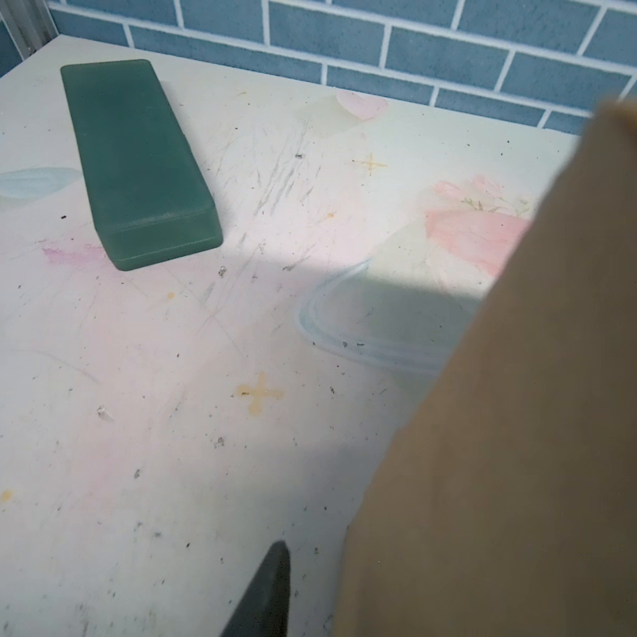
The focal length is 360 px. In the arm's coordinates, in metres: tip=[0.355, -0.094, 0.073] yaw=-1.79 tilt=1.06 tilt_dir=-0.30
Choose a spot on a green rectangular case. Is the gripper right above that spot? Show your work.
Green rectangular case: at (137, 160)
Spot straight below the gripper: (315, 573)
Offset right in the picture ≈ -0.125 m
Offset up in the picture ≈ 0.220 m
Picture right, in the arm's axes = (cos(yaw), sin(yaw)) = (cos(-1.79), sin(-1.79)) = (-0.217, -0.976)
Picture up, in the arm's axes = (-sin(yaw), cos(yaw)) = (0.976, -0.217)
Move = offset right × picture right + offset up × picture up = -0.125 × (-0.217, -0.976) + 0.220 × (0.976, -0.217) = (0.242, 0.074) m
Target = tip + move = (0.355, -0.094) + (0.242, 0.074) = (0.597, -0.020) m
Length of the move = √(0.242² + 0.074²) = 0.253 m
Lined up (within 0.02 m)? 0.253 ≥ 0.02, so no
